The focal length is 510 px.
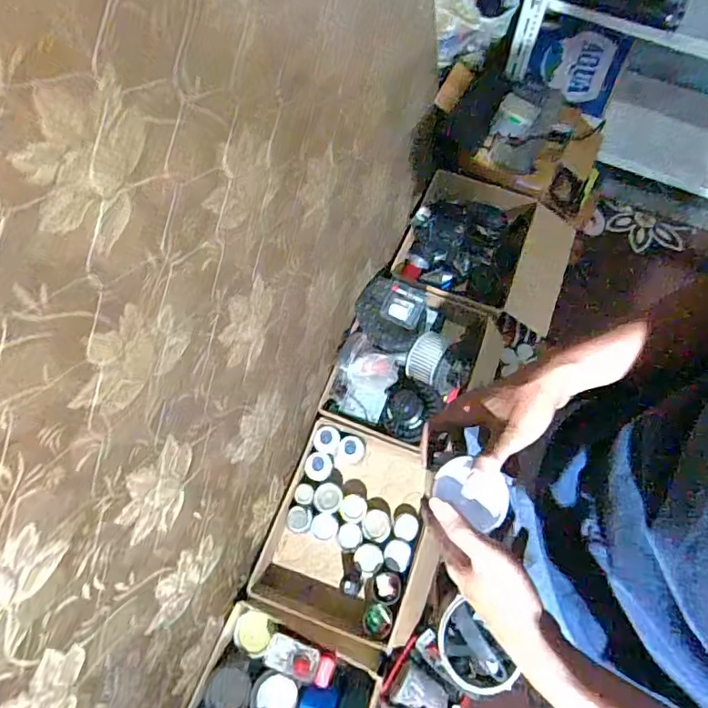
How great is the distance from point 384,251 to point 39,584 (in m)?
1.020

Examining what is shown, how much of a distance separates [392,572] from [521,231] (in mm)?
1043

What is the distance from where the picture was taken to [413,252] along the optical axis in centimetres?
148.8

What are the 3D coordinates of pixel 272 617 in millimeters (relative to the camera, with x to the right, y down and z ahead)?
(-166, 556, 1197)

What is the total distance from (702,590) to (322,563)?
113.7 cm

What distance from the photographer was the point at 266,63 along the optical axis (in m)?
0.730

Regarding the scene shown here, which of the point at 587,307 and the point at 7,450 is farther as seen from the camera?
the point at 587,307

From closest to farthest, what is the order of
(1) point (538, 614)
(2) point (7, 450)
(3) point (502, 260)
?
(1) point (538, 614)
(2) point (7, 450)
(3) point (502, 260)

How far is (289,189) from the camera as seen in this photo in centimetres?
89.7

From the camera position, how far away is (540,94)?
57.69 inches

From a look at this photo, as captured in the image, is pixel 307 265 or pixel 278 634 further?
pixel 278 634

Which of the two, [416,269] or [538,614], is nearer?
[538,614]

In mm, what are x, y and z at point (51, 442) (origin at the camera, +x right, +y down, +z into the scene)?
(-342, 96, 639)

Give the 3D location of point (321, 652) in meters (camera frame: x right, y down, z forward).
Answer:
(-0.060, 0.616, 1.165)

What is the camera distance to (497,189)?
149.9 centimetres

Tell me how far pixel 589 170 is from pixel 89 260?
4.655ft

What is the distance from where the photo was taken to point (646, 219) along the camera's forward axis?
1.542m

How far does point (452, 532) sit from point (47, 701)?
693 millimetres

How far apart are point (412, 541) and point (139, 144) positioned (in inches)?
42.63

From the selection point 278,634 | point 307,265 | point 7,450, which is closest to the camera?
point 7,450

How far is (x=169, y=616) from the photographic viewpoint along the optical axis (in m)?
1.021

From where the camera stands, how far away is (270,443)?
124.4 centimetres

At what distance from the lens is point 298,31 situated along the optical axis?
768mm
